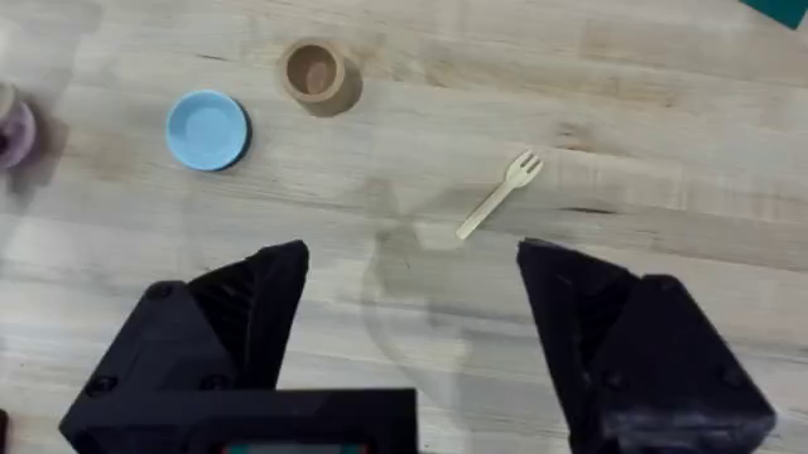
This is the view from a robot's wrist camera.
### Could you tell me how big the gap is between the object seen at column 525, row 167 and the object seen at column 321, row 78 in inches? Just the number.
6.1

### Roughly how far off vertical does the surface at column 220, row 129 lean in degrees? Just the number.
89

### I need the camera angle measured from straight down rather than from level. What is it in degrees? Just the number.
2

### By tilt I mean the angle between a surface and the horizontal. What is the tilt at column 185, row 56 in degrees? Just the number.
0

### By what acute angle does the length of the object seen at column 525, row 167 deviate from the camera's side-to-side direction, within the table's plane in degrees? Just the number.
44

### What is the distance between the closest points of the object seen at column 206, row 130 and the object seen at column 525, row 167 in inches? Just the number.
8.8

